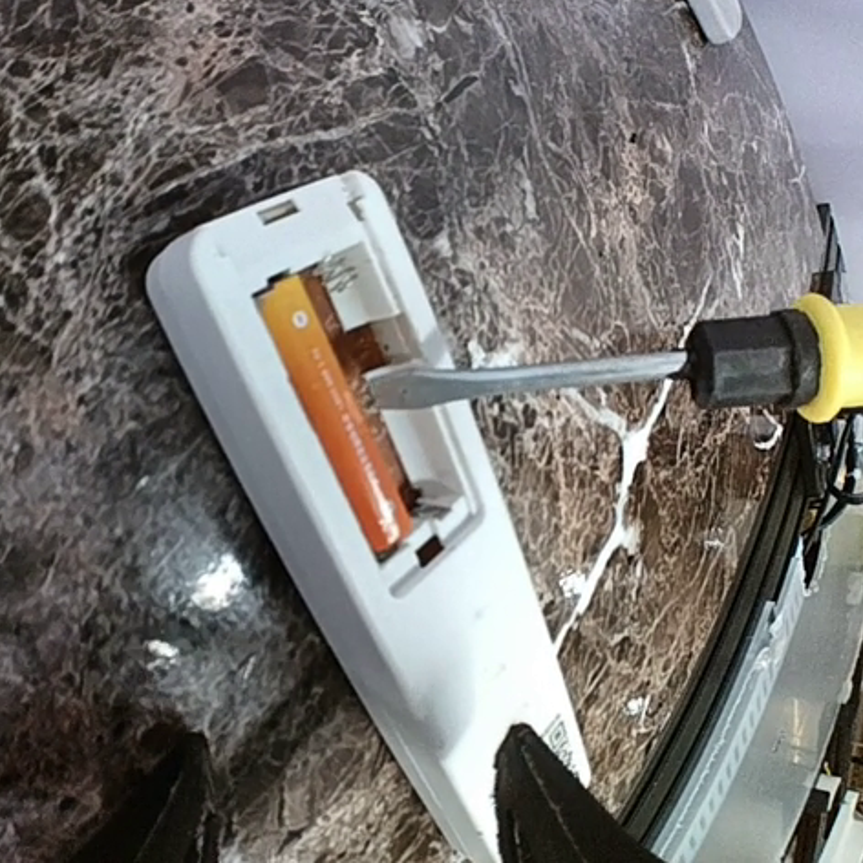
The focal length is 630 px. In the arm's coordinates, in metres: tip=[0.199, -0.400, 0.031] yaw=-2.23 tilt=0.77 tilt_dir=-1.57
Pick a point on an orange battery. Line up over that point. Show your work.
Orange battery: at (331, 406)
Going straight down, the gripper lands at: (298, 723)
Gap right in the image ≈ -0.006 m (measured parallel to the ground, though from here the point appears right of the landing spot)
Gap up in the image ≈ 0.056 m
Image right, in the arm's axes = (cos(yaw), sin(yaw)) = (cos(-2.23), sin(-2.23)) = (-0.612, -0.790)
Image up, in the arm's axes = (-sin(yaw), cos(yaw)) = (0.790, -0.612)
Move = gap right × image right + gap up × image up = -0.006 × (-0.612, -0.790) + 0.056 × (0.790, -0.612) = (0.048, -0.030) m
Goal = tip + move = (0.199, -0.400) + (0.048, -0.030) = (0.247, -0.430) m
Length of the move = √(0.048² + (-0.030)²) = 0.057 m
Already lined up (within 0.02 m)? 0.057 ≥ 0.02, so no
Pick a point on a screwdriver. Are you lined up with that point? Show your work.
Screwdriver: at (820, 359)
Going straight down, the gripper lands at: (298, 723)
Gap right in the image ≈ 0.038 m
Gap up in the image ≈ 0.062 m
Image right, in the arm's axes = (cos(yaw), sin(yaw)) = (cos(-2.23), sin(-2.23)) = (-0.612, -0.790)
Image up, in the arm's axes = (-sin(yaw), cos(yaw)) = (0.790, -0.612)
Move = gap right × image right + gap up × image up = 0.038 × (-0.612, -0.790) + 0.062 × (0.790, -0.612) = (0.026, -0.068) m
Goal = tip + move = (0.199, -0.400) + (0.026, -0.068) = (0.225, -0.468) m
Length of the move = √(0.026² + (-0.068)²) = 0.073 m
Lined up (within 0.02 m)? 0.073 ≥ 0.02, so no
